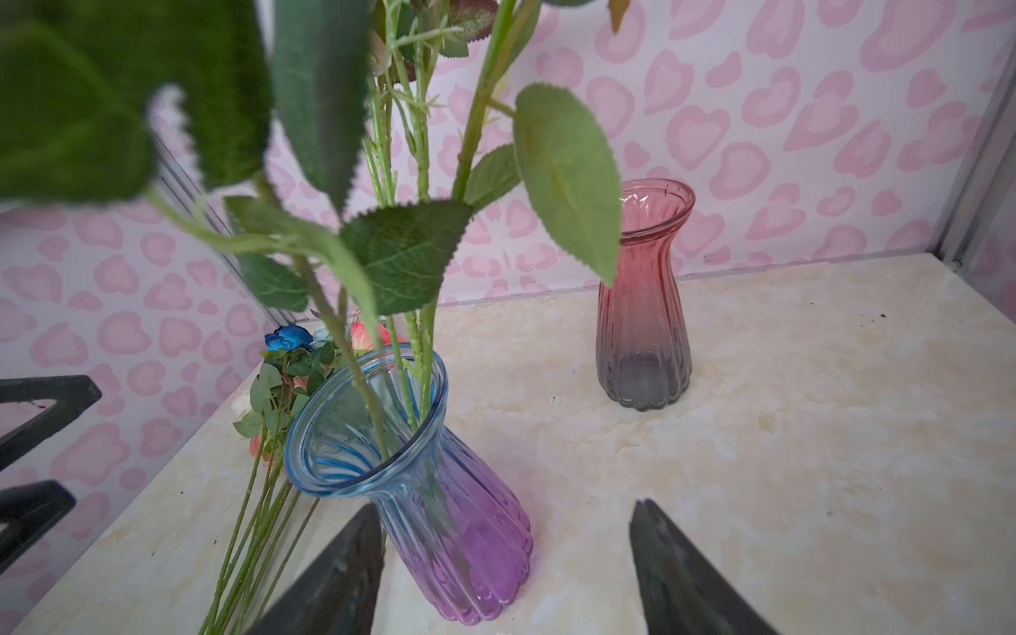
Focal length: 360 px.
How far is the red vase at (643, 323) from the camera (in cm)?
35.4
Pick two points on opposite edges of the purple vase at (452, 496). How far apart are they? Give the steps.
True size ≈ 21.7 cm
Edge pixels: (324, 383), (528, 563)
Size in pixels = √((528 − 324)² + (563 − 383)²) = 272 px
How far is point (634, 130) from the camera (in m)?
0.48
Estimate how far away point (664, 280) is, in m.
0.32
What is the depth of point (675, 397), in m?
0.39
